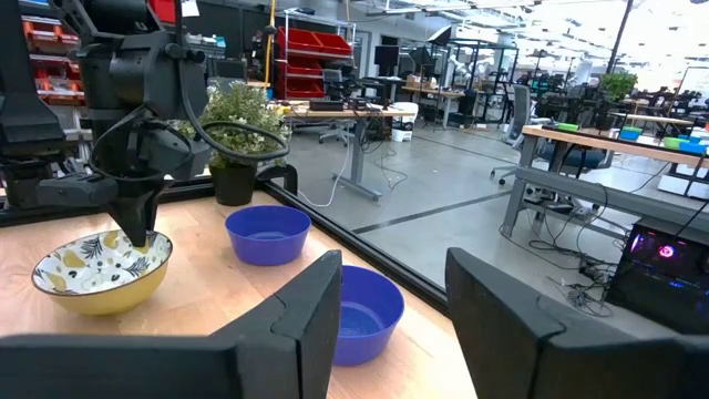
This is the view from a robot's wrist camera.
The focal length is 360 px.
Operator: Assuming the axes x right, y up, z backward, what is the location of the potted green plant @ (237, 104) in cm relative to the camera?
Robot: -19.9, 15.8, -58.6
